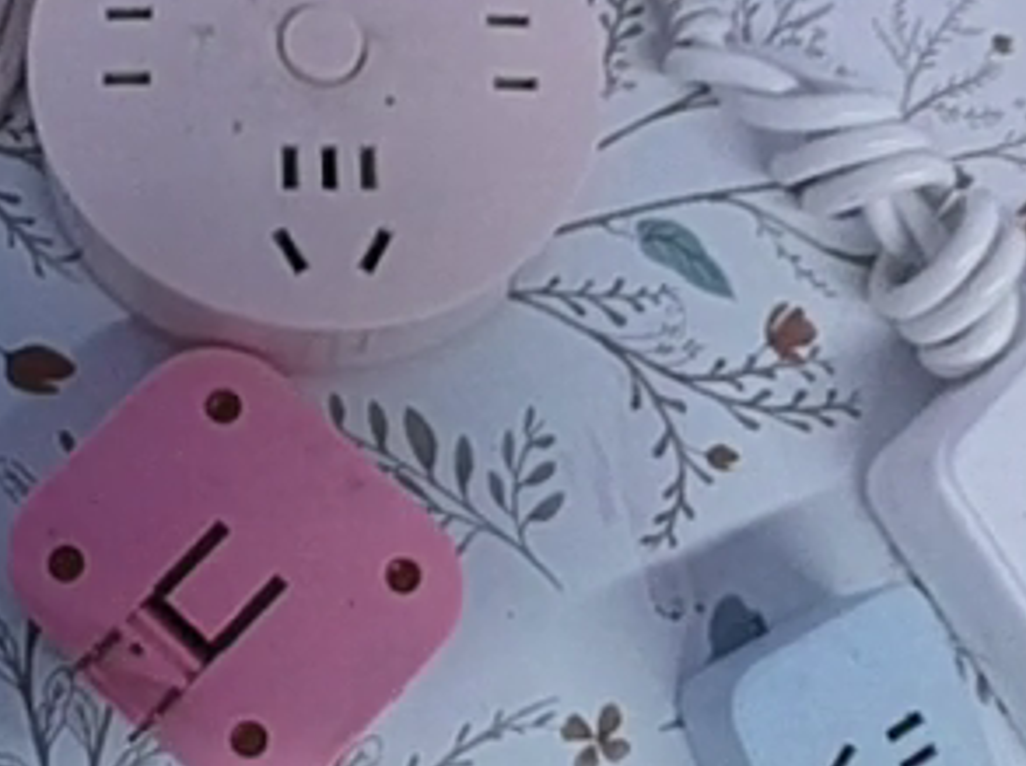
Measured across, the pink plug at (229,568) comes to 6.4 cm.
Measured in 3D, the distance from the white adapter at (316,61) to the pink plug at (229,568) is 8.4 cm.
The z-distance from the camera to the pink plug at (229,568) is 18.6 cm.
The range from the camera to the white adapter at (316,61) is 19.6 cm.
